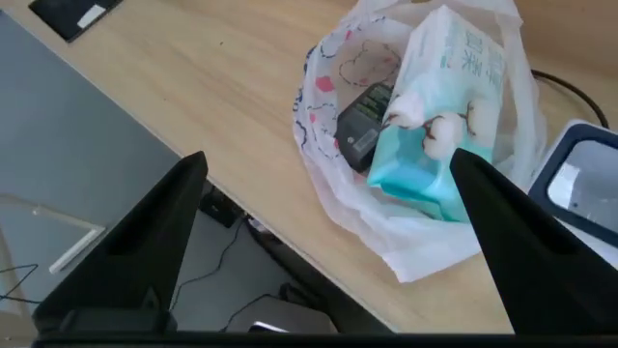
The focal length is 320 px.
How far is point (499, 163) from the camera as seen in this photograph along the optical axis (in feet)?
1.046

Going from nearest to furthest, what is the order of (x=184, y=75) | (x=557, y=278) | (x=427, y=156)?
(x=557, y=278) < (x=427, y=156) < (x=184, y=75)

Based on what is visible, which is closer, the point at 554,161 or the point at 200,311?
the point at 554,161

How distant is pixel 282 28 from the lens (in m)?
0.559

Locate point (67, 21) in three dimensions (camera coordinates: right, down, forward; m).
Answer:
(-0.514, -0.328, 0.682)

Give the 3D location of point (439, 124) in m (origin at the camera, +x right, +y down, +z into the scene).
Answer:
(0.116, -0.042, 0.270)

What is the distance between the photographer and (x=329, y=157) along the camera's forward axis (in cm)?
34.1

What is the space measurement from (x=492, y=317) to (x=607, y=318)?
29.5 cm

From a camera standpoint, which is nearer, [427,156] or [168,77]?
[427,156]

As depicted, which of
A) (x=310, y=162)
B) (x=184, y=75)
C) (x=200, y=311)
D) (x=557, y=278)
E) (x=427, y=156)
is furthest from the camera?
(x=200, y=311)

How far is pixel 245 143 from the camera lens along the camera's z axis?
0.464 m

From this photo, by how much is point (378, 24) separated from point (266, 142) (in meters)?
0.215

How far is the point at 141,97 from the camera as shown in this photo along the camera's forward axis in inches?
22.17

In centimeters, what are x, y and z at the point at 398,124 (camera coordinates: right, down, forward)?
(8.8, -4.6, 29.9)

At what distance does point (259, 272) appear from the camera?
4.317ft

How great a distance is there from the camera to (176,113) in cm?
52.4

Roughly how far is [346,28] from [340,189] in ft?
0.666

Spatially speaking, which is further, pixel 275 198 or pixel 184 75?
pixel 184 75

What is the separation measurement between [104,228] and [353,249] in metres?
1.544

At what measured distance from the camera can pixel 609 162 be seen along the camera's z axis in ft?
0.901

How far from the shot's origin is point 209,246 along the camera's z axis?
1411 mm

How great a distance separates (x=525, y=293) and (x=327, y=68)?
0.349 meters

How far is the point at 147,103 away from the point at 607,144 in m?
0.619
